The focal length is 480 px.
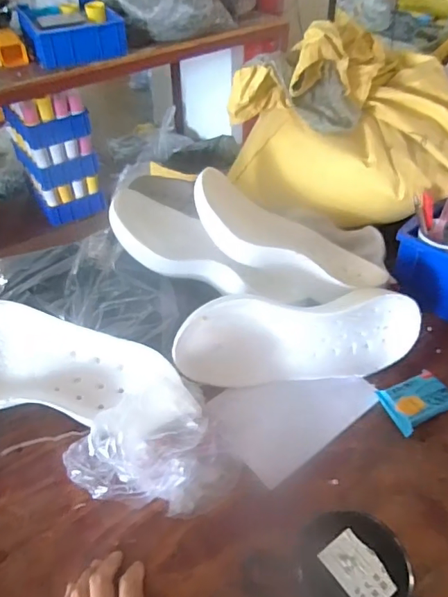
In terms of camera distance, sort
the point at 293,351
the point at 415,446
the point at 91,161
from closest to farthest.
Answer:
the point at 415,446 < the point at 293,351 < the point at 91,161

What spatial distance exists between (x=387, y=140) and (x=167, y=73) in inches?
88.59

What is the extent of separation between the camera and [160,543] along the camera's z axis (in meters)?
0.47

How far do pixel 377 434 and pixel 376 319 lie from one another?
137mm

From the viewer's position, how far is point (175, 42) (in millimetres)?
1542

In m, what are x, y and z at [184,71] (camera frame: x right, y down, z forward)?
(-0.191, -1.105, 2.355)

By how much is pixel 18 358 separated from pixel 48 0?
1491 millimetres

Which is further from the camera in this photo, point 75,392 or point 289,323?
point 289,323

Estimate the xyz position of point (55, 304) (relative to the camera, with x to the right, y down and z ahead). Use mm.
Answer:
(-233, 8, 663)

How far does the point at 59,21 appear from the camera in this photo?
5.081 ft

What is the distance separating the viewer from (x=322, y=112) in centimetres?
68.4

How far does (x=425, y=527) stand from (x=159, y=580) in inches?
10.18

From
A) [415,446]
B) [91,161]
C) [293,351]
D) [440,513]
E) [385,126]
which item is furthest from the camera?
[91,161]

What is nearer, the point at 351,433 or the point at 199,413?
the point at 199,413

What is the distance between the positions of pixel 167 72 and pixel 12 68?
1.35 metres

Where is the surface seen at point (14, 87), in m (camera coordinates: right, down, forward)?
(-0.608, -0.610, 1.388)

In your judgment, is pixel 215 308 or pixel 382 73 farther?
pixel 382 73

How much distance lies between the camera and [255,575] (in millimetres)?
461

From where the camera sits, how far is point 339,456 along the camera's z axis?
536 mm

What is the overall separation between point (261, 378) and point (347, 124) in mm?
365

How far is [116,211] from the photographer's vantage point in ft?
2.02

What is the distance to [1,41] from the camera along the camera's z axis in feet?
5.26

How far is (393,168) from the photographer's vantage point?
2.168 feet
